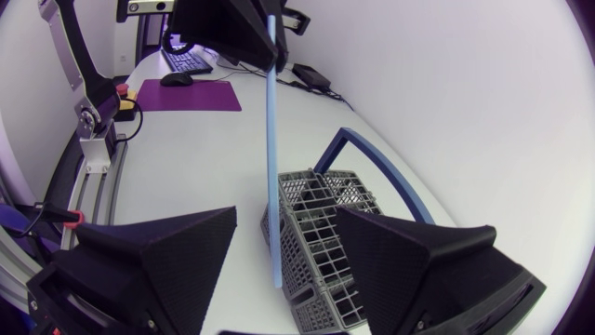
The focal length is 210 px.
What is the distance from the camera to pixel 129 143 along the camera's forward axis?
1.272 ft

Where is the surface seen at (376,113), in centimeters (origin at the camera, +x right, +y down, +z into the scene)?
(38.4, -18.7, 85.5)

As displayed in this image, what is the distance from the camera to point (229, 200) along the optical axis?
0.375 metres

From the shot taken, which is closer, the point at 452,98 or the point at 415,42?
the point at 452,98

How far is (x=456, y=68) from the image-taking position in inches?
19.71

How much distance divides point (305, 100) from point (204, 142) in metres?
0.514

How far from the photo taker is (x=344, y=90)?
102.5 centimetres

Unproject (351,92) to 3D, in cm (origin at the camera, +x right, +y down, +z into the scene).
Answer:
(31.1, -31.7, 98.0)

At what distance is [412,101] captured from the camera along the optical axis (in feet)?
2.267

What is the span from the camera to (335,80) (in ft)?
3.554

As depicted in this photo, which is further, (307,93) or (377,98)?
(307,93)

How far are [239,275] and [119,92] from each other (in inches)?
20.00

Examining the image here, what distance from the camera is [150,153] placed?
0.391 meters

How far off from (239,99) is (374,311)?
717 mm

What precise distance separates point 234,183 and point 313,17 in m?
1.303

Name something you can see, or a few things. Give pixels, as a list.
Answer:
- blue stick [271, 140]

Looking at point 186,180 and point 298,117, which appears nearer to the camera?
point 186,180

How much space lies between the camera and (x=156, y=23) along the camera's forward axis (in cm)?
294.4
